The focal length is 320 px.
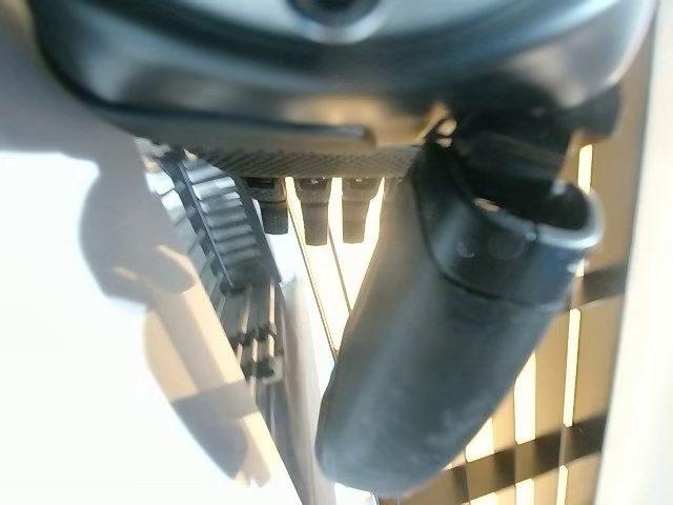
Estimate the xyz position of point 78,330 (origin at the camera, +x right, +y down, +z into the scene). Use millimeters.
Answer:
(-69, 16, 81)

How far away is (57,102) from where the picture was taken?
73mm

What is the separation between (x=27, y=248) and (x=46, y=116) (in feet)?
0.10

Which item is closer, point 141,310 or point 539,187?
point 539,187

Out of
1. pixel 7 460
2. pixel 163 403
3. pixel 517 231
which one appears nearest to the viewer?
pixel 517 231

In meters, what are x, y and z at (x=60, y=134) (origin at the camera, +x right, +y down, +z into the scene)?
(-0.068, -0.031, 0.075)

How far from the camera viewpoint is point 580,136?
0.182 feet

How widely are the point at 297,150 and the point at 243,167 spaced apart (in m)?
0.02

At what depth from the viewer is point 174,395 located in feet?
0.33

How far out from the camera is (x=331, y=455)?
83 millimetres

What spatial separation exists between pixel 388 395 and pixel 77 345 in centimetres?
7.8

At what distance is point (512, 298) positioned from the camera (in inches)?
1.93

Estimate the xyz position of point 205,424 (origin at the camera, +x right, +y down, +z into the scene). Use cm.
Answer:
(-4.9, 5.3, 10.8)

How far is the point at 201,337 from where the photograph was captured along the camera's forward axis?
4.18 inches

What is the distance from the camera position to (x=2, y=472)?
0.07 m

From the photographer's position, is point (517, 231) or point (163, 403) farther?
point (163, 403)

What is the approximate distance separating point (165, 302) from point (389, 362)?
73 millimetres

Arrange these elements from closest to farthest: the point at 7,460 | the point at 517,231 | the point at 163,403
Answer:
the point at 517,231, the point at 7,460, the point at 163,403

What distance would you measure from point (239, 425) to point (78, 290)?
7.1cm

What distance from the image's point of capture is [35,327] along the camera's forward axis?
0.245 ft

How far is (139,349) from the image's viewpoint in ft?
0.30

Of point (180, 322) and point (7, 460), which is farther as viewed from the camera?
point (180, 322)

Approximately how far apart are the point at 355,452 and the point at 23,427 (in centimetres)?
7.7
